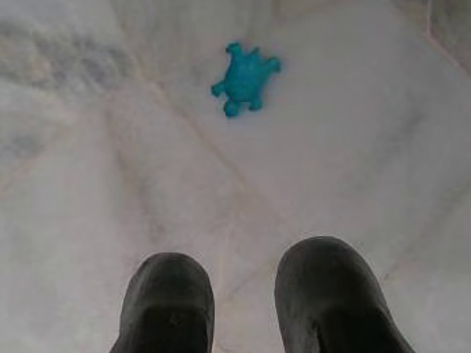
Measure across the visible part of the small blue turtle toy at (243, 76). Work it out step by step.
True size ≈ 9.4 cm
Edges: (225, 114), (258, 48)
Size in the image = √((258 − 225)² + (114 − 48)²) = 74 px
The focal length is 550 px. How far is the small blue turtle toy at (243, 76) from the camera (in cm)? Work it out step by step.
Distance from the camera = focal length × true size / size in the image = 550 × 9.4 / 74 = 69.9 cm
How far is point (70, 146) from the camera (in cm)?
72.0
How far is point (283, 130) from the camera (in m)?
0.68
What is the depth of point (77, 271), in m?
0.71
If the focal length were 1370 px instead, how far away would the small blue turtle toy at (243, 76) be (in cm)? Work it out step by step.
Distance from the camera = focal length × true size / size in the image = 1370 × 9.4 / 74 = 174.0 cm
